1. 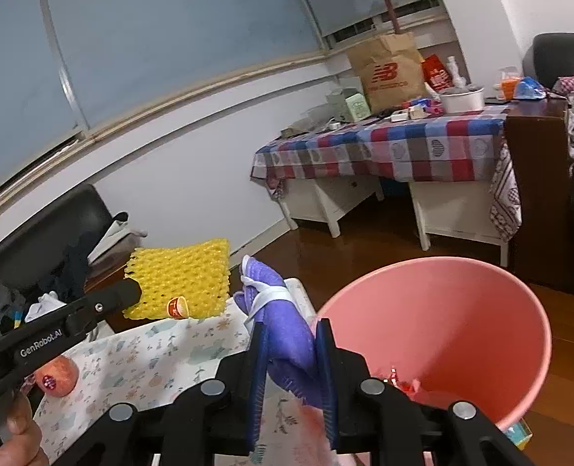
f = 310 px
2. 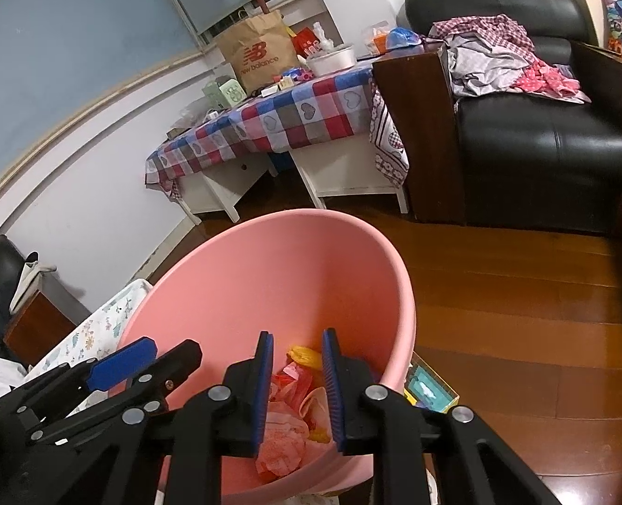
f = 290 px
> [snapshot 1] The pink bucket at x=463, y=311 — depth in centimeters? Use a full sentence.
The pink bucket at x=463, y=311 lies at roughly 29.9 cm from the camera.
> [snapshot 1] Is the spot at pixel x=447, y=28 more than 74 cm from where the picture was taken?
Yes.
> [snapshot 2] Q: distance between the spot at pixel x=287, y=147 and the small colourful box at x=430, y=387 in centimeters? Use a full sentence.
As the crow flies, the spot at pixel x=287, y=147 to the small colourful box at x=430, y=387 is 86.2 cm.
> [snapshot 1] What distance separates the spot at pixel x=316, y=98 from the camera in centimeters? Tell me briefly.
The depth of the spot at pixel x=316, y=98 is 188.4 cm.
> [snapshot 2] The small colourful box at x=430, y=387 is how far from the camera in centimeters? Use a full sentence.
From the look of it, the small colourful box at x=430, y=387 is 29.6 cm from the camera.
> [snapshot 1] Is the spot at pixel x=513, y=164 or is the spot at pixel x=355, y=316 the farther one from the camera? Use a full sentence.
Out of the spot at pixel x=513, y=164 and the spot at pixel x=355, y=316, the one further from the camera is the spot at pixel x=513, y=164.
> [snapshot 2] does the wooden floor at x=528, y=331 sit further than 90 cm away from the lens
No.
